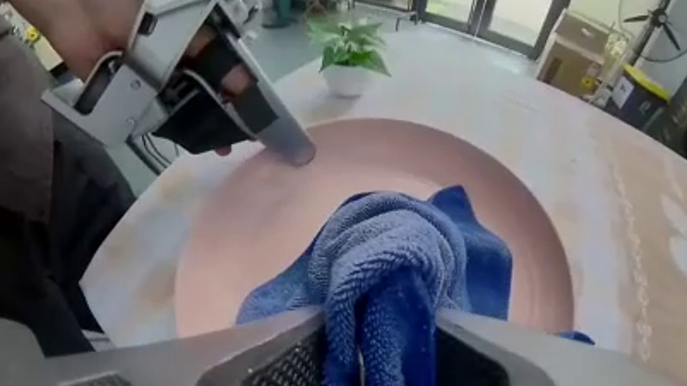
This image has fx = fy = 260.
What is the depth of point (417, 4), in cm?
288.3
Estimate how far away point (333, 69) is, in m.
0.283
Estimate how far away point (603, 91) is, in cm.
194.8
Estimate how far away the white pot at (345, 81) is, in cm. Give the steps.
True span ≈ 5.1 cm
Edge pixels: (325, 80), (368, 84)
Apparent span = sqrt((368 - 325)^2 + (84 - 80)^2) = 43 px
Depth = focal length * true span / apparent span = 260 * 5.1 / 43 = 30.8 cm
